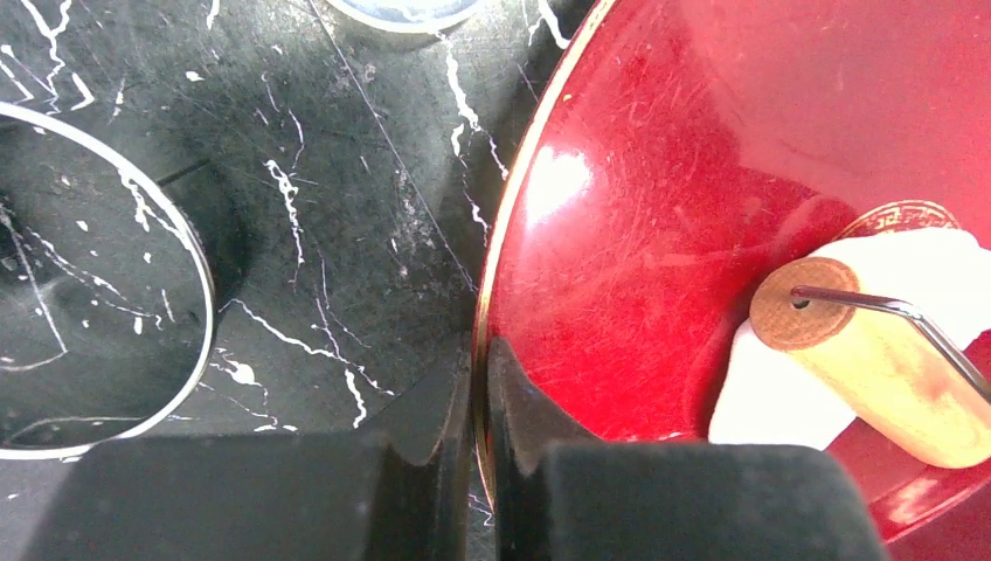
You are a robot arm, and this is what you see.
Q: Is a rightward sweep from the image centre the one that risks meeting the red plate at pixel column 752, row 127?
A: Yes
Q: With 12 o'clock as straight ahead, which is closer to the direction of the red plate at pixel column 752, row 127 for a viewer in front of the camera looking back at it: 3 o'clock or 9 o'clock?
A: 9 o'clock
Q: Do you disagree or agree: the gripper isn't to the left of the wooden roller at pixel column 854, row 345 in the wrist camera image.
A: Disagree
